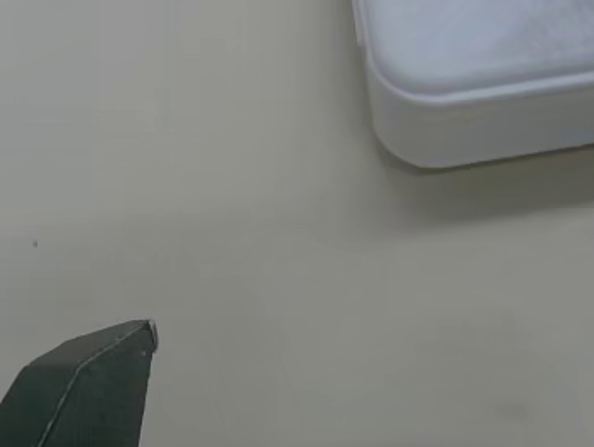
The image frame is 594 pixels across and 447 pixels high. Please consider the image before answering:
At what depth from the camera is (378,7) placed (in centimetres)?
14.7

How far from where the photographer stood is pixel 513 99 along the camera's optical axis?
135mm

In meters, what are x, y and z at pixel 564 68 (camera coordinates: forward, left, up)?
(0.132, -0.052, 0.030)

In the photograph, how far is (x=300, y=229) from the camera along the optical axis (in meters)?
0.16

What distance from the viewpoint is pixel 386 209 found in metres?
0.16

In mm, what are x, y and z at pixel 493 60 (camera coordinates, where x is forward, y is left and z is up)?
(134, -39, 32)

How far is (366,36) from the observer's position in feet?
0.48

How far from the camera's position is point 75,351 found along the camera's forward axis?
0.08 m

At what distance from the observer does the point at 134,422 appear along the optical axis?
3.50 inches

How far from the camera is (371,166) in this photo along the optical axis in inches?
6.64

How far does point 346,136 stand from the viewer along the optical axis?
175mm

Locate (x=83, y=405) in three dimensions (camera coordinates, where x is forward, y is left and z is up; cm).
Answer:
(7.1, 2.3, -2.0)
